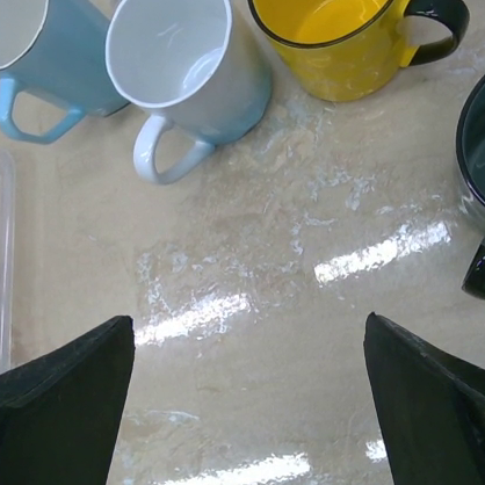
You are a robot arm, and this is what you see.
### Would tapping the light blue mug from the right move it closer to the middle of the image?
No

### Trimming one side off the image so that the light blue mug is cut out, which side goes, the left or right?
Left

